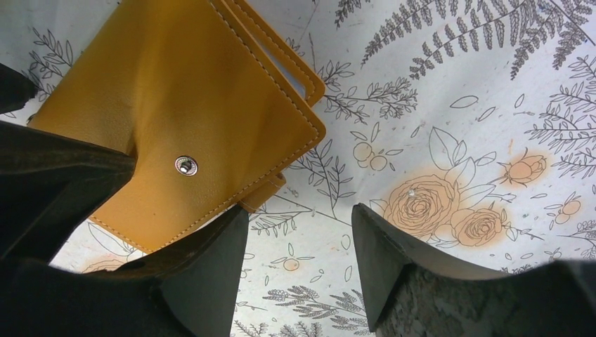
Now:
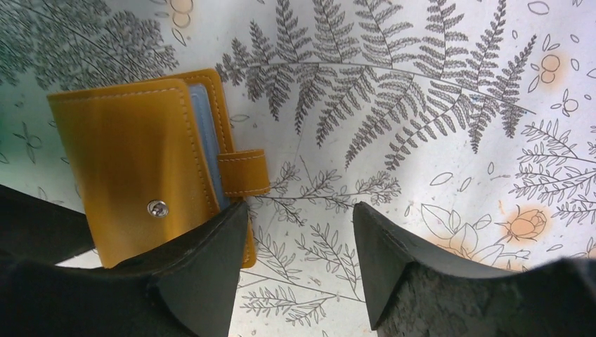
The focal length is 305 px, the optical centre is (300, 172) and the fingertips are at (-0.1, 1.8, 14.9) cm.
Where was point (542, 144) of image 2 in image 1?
[582, 85]
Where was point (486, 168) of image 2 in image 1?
[514, 99]
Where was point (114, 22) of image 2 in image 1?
out of view
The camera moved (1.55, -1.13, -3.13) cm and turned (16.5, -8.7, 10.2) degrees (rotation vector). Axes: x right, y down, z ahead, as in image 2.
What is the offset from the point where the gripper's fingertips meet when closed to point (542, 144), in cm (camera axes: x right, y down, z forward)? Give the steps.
Same point in image 1: (582, 85)
Lens distortion: small
Corrected for the turn = (582, 85) rotated by (-16.5, 8.7, -10.2) degrees = (642, 112)
Disparity in x = 642 - 542 = 100 px
Pixels from centre = 642 - 300 = 342 px
Depth = (focal length * move right - pixels from centre * move ahead) / disparity = (305 * 1.55 - 342 * (-3.13)) / 100 = (472.75 - (-1070.46)) / 100 = 1543.21 / 100 = 15.4 cm
Right of the camera ≈ 12.4 cm
Down from the camera ≈ -1.4 cm
Offset = (right, down, depth) - fingertips = (12.4, -1.4, 15.4) - (-0.1, 1.8, 14.9) = (12.5, -3.2, 0.5) cm
Between the fingers? no
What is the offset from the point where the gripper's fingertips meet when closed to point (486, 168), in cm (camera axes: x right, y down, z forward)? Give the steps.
Same point in image 1: (514, 99)
Lens distortion: small
Corrected for the turn = (514, 99) rotated by (-16.5, 8.7, -10.2) degrees = (568, 141)
Disparity in x = 568 - 486 = 82 px
Pixels from centre = 568 - 300 = 268 px
Depth = (focal length * move right - pixels from centre * move ahead) / disparity = (305 * 1.55 - 268 * (-3.13)) / 82 = (472.75 - (-838.84)) / 82 = 1311.59 / 82 = 16.0 cm
Right of the camera = (x - centre x) * depth / focal length = (486 - 300) * 16.0 / 305 = 9.8 cm
Down from the camera = (y - centre y) * depth / focal length = (168 - 172) * 16.0 / 305 = -0.2 cm
Offset = (right, down, depth) - fingertips = (9.8, -0.2, 16.0) - (-0.1, 1.8, 14.9) = (9.9, -2.0, 1.1) cm
Between the fingers? no
